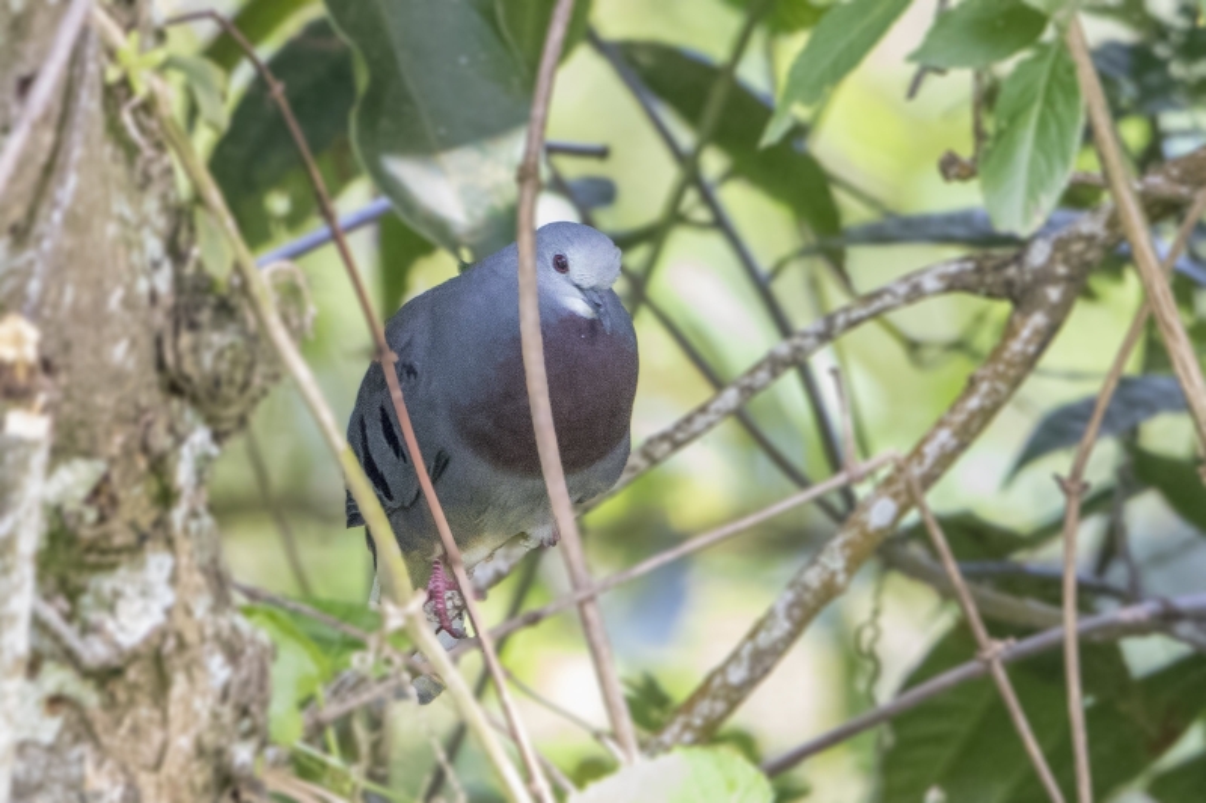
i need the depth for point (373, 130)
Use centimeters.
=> 79.3 centimeters.
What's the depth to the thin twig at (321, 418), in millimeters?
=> 511 millimeters.
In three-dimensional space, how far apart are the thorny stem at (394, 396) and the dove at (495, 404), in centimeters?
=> 10.9 centimeters.
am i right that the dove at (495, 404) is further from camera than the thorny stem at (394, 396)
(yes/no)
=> Yes.
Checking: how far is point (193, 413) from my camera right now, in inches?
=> 22.3 inches.
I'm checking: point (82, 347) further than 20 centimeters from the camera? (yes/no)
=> Yes.
